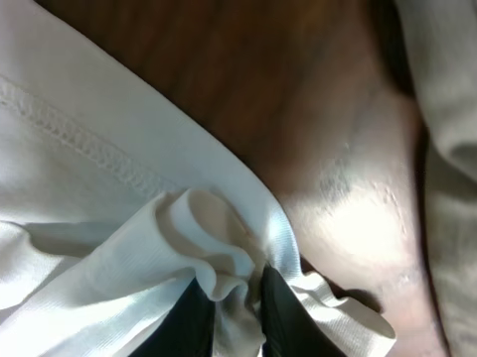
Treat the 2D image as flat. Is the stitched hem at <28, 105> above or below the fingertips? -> The stitched hem at <28, 105> appears above the fingertips in the 2D image.
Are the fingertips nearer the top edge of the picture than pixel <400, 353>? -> Yes.
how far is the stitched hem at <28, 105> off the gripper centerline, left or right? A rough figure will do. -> It comes to 2 inches to the left.
